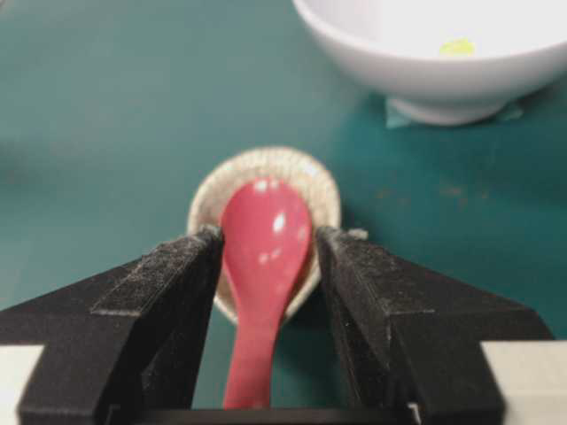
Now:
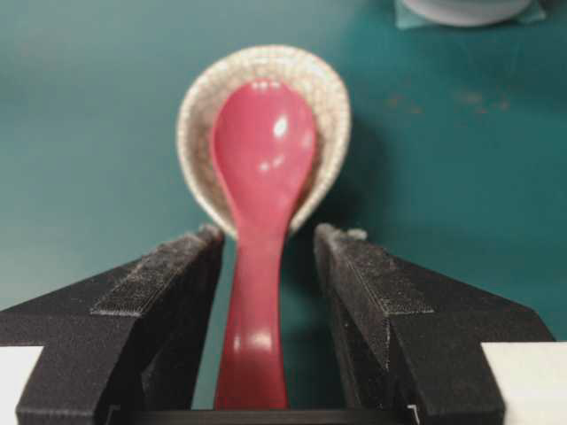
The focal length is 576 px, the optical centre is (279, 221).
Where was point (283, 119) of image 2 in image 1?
[281, 215]
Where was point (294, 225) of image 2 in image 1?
[289, 311]
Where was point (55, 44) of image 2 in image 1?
[83, 148]
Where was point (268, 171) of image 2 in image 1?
[267, 262]
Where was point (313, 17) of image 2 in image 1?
[311, 119]
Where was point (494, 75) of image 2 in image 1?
[475, 169]
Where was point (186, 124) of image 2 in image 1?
[195, 219]
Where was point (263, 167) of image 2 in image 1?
[263, 259]
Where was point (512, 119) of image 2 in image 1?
[491, 208]
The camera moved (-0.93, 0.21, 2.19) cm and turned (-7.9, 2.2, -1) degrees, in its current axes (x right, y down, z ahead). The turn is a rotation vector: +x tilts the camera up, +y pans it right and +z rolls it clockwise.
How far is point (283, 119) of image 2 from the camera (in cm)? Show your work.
Same point in image 1: (281, 215)
Lens distortion: small
Without the rotation = (281, 215) rotated by (7.9, -2.2, 1) degrees = (260, 135)
Parallax in x = 260 - 283 = -23 px
Pixels from centre = 260 - 279 = -19 px
Depth = (focal length * move right - pixels from centre * move ahead) / parallax = (576 * (-0.93) - (-19) * 2.19) / (-23) = (-535.68 - (-41.61)) / (-23) = -494.07 / (-23) = 21.5 cm
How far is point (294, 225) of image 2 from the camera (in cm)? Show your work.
Same point in image 1: (289, 311)
Lens distortion: small
Without the rotation = (289, 311) rotated by (7.9, -2.2, 1) degrees = (266, 231)
Parallax in x = 266 - 294 = -28 px
Pixels from centre = 266 - 279 = -13 px
Depth = (focal length * move right - pixels from centre * move ahead) / parallax = (576 * (-0.93) - (-13) * 2.19) / (-28) = (-535.68 - (-28.47)) / (-28) = -507.21 / (-28) = 18.1 cm
